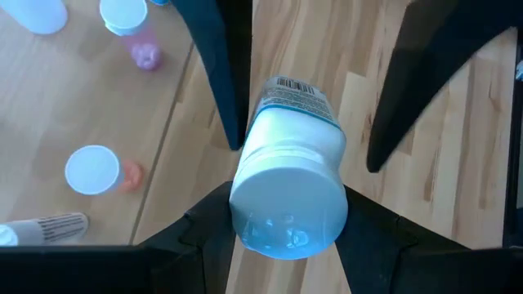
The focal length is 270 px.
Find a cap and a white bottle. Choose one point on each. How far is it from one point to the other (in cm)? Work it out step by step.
Cap: pixel (95, 175), depth: about 14.0 cm
White bottle: pixel (288, 200), depth: about 8.4 cm
Offset across the image: about 9.7 cm
Depth offset = 14.0 - 8.4 = 5.6 cm
Total distance = sqrt(offset across the image^2 + depth offset^2) = sqrt(9.7^2 + 5.6^2) = 11.2 cm
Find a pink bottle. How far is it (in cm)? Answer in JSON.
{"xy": [124, 12], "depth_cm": 15.6}
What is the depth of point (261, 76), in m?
0.39
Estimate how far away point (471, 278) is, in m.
0.04
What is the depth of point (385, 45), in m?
0.43
